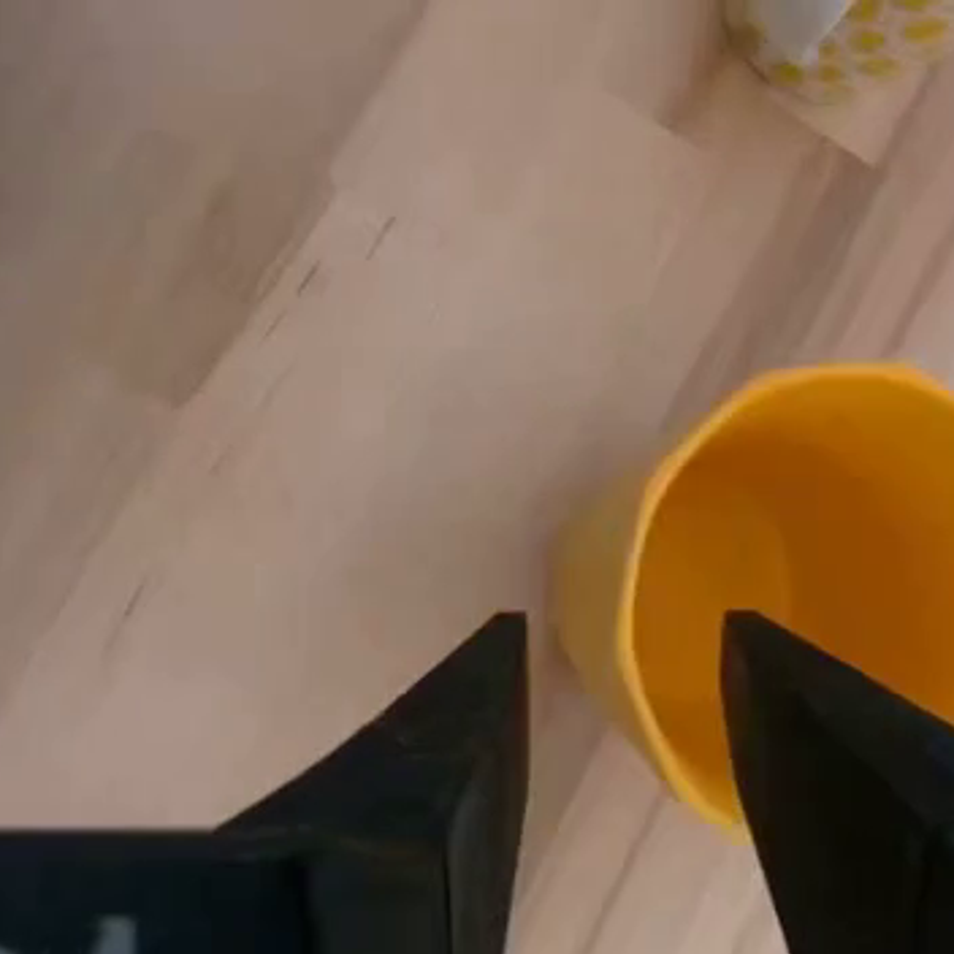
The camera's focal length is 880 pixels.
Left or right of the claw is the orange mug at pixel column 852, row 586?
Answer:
Confirmed: right.
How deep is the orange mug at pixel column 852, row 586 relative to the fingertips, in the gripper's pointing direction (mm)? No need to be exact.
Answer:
The orange mug at pixel column 852, row 586 is 106 mm ahead.
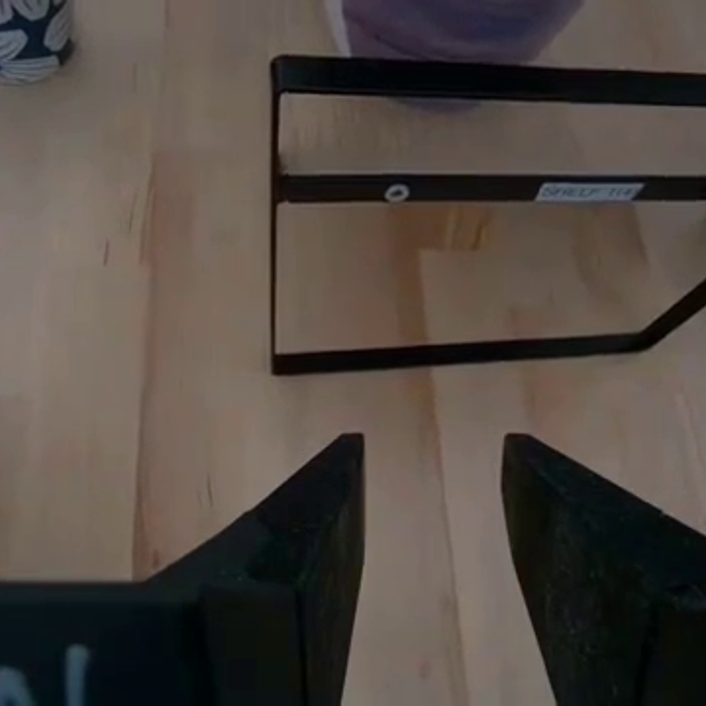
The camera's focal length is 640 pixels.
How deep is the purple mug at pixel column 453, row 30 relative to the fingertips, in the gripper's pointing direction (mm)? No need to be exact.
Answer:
The purple mug at pixel column 453, row 30 is 79 mm ahead.
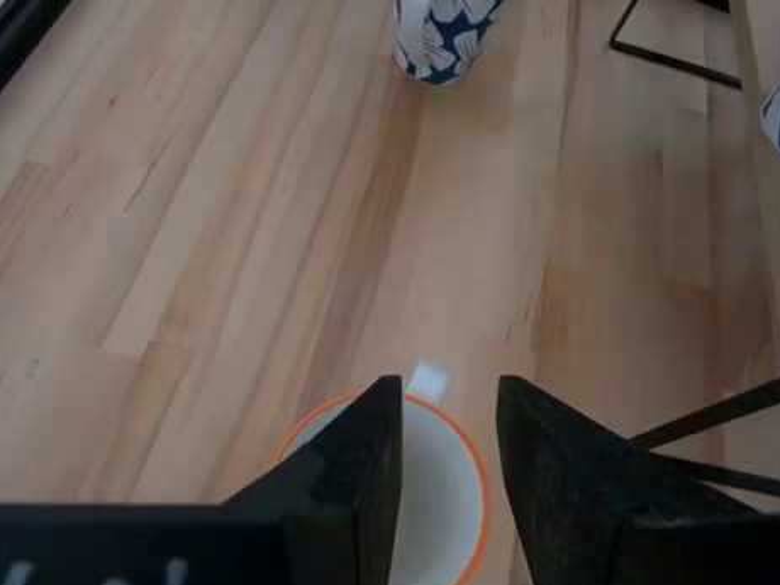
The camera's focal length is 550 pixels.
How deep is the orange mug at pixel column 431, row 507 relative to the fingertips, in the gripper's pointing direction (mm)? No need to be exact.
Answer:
The orange mug at pixel column 431, row 507 is 81 mm ahead.
